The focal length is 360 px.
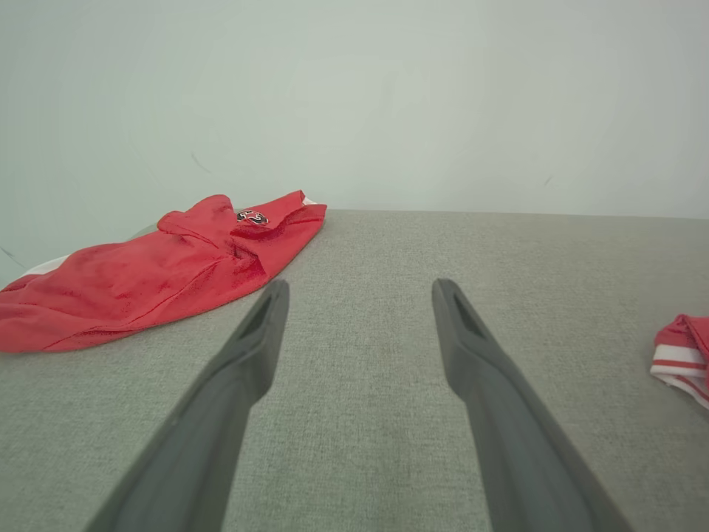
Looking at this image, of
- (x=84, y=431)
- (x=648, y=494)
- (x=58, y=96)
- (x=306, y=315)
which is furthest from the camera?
(x=58, y=96)

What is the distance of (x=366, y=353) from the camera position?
0.778 feet

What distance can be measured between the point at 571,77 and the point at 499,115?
0.353 ft

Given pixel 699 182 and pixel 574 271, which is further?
pixel 699 182

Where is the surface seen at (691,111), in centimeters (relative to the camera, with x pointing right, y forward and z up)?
(50.0, 50.6, 22.8)

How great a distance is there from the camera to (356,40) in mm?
490

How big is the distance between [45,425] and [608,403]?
12.97 inches

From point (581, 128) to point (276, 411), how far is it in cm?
58.1

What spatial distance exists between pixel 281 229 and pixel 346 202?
270 millimetres

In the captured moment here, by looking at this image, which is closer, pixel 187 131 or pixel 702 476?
pixel 702 476

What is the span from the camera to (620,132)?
52.8 cm

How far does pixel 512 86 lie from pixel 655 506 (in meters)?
0.513

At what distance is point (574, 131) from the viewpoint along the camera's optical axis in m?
0.533

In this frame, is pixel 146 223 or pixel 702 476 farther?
pixel 146 223

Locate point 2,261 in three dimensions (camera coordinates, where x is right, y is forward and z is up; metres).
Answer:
(-0.731, 0.716, 0.009)

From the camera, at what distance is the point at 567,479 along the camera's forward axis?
0.056m

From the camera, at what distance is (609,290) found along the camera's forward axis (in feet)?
0.933

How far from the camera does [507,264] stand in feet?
1.045

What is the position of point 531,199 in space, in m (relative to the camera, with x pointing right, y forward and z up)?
(0.291, 0.590, 0.110)

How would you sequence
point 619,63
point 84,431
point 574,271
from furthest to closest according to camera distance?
1. point 619,63
2. point 574,271
3. point 84,431

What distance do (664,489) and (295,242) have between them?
0.304 m

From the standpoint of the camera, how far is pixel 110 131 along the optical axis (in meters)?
0.574

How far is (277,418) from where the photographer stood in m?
0.205
